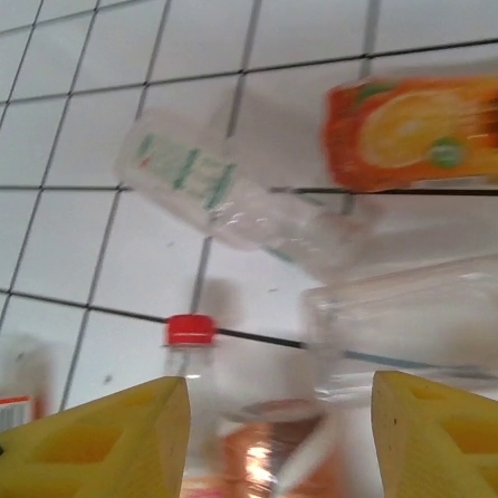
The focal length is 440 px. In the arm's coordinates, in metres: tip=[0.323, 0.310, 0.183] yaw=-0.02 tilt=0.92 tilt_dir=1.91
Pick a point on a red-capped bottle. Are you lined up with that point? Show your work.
Red-capped bottle: pixel (191, 331)
Where the gripper would land if lowered vertically: (409, 402)
Offset right in the picture ≈ -0.114 m
Offset up in the picture ≈ 0.041 m
Picture right, in the arm's axes = (cos(yaw), sin(yaw)) = (cos(-0.02), sin(-0.02)) = (1.000, -0.020)
Picture up, in the arm's axes = (-sin(yaw), cos(yaw)) = (0.020, 1.000)
Move = offset right × picture right + offset up × picture up = -0.114 × (1.000, -0.020) + 0.041 × (0.020, 1.000) = (-0.113, 0.043) m
New position = tip + move = (0.323, 0.310) + (-0.113, 0.043) = (0.210, 0.353) m
Length of the move = √((-0.113)² + 0.043²) = 0.121 m
Lined up (within 0.02 m)? 0.121 ≥ 0.02, so no
